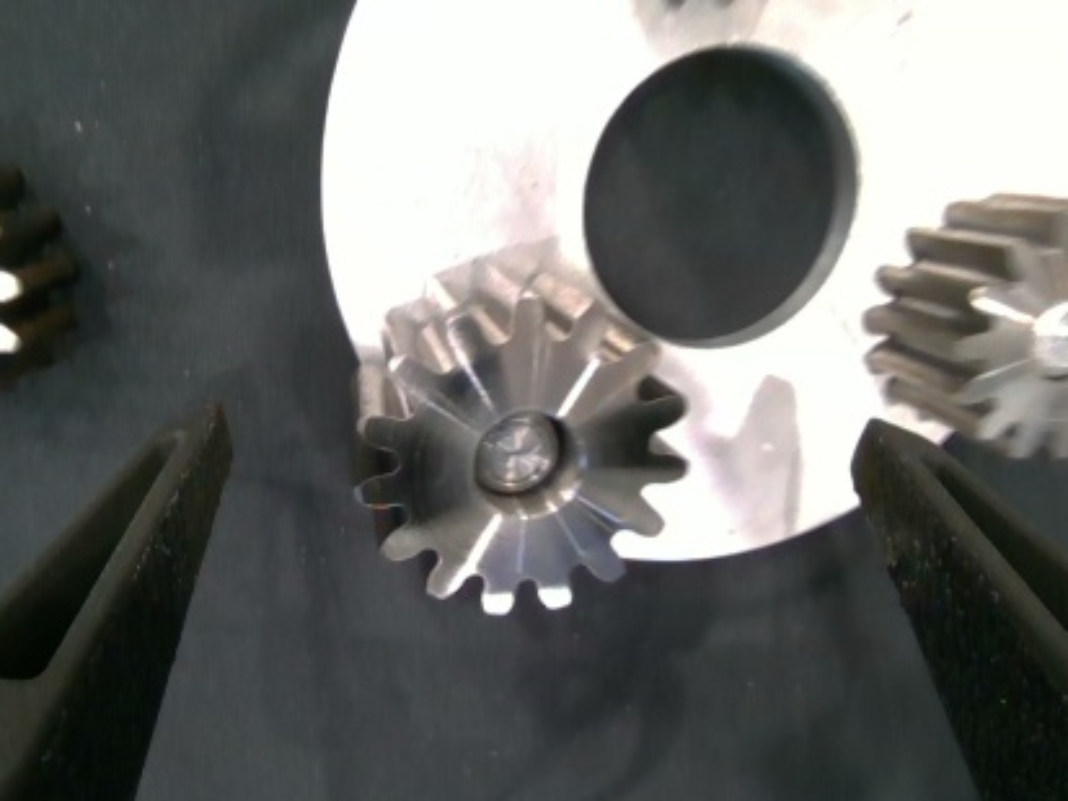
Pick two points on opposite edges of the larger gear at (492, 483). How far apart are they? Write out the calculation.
Physical size ≈ 5.0 cm
Edge pixels: (438, 594), (587, 295)
Apparent size = sqrt((587 - 438)^2 + (594 - 295)^2) = 334 px
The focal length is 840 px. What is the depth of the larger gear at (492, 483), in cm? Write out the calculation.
Distance = focal length * physical size / apparent size = 840 * 5.0 / 334 = 12.6 cm
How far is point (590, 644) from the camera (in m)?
0.183
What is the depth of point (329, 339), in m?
0.152
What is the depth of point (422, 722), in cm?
18.4
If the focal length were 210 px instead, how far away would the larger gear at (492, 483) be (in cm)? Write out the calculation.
Distance = focal length * physical size / apparent size = 210 * 5.0 / 334 = 3.1 cm
